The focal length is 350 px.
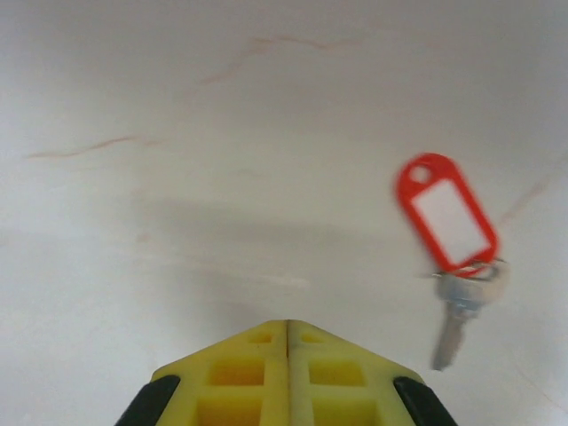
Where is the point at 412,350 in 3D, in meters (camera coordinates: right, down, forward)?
(0.053, 0.056, 0.141)

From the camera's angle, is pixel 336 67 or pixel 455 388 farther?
pixel 455 388

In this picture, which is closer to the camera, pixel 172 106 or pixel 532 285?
pixel 172 106

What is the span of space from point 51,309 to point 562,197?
0.19 meters

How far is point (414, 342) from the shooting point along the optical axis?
14.0 centimetres

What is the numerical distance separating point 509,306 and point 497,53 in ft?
0.31

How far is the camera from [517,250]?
0.13 metres

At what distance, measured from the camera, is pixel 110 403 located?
5.84 inches

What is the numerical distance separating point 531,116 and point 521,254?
50mm

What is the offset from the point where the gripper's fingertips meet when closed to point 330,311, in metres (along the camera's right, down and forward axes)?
(0.017, 0.004, 0.041)

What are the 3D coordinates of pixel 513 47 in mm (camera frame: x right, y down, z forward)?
(71, -51, 107)

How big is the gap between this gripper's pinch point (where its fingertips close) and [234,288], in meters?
0.04

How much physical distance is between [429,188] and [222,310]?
0.09 metres

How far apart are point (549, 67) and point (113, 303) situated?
171mm

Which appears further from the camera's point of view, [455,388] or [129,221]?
[455,388]

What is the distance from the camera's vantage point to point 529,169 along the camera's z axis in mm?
119

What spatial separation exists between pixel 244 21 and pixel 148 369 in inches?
5.33

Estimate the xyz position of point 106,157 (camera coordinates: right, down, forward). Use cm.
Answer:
(-5.9, -1.9, 11.6)

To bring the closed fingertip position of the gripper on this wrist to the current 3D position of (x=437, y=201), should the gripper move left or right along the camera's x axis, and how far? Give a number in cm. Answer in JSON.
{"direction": "right", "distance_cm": 5.3}

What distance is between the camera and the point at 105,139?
114mm

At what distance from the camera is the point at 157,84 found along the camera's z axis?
0.357ft

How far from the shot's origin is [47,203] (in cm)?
12.1

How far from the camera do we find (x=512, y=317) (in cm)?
13.7

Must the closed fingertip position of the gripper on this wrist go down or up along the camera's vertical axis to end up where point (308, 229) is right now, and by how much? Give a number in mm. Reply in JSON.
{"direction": "up", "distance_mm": 28}

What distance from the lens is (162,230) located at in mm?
124
